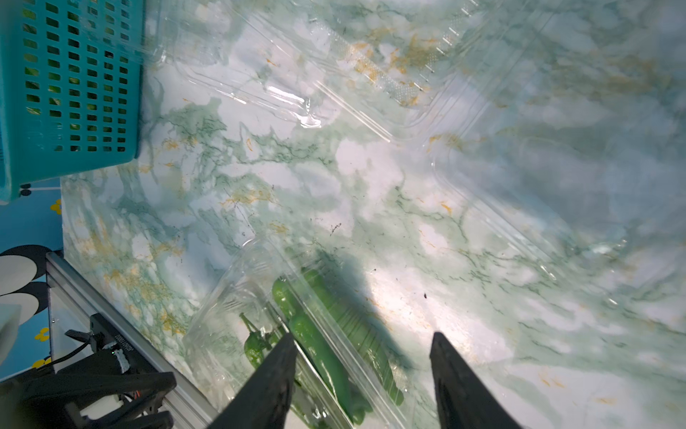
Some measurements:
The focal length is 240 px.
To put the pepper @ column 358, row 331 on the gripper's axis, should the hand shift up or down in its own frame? Move down.
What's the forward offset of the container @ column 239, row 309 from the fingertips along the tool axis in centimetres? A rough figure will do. Looks like 12 cm.
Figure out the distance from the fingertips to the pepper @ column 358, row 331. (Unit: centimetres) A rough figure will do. Close to 10 cm.
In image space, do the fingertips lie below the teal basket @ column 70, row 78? Yes.
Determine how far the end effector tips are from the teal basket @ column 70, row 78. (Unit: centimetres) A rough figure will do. 35 cm away.
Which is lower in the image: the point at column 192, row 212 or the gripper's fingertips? In the image, the gripper's fingertips appear lower than the point at column 192, row 212.
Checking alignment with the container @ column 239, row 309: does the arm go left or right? I'm going with left.
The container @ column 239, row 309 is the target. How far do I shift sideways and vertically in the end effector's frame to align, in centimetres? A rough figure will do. It's 12 cm left and 11 cm down.
